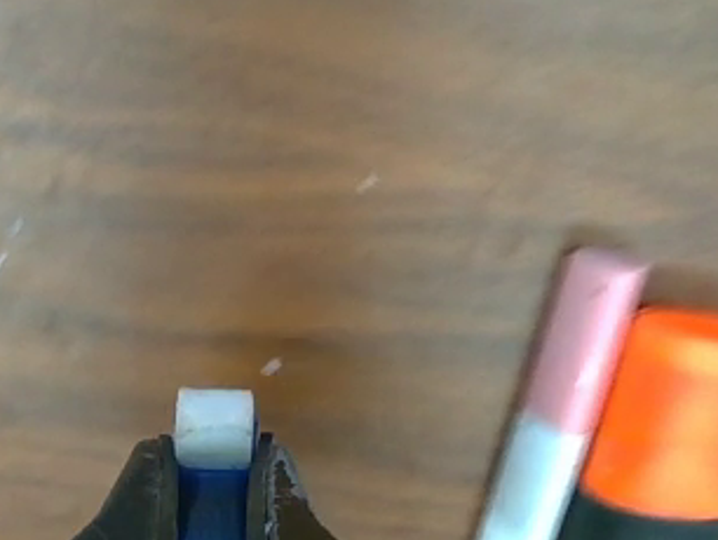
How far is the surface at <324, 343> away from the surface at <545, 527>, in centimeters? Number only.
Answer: 5.3
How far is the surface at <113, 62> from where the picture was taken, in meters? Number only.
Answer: 0.153
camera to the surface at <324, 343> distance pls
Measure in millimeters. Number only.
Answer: 169
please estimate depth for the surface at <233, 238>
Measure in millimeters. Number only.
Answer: 162
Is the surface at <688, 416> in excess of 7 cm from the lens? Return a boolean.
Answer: true
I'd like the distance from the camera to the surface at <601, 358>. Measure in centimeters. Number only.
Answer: 16.4
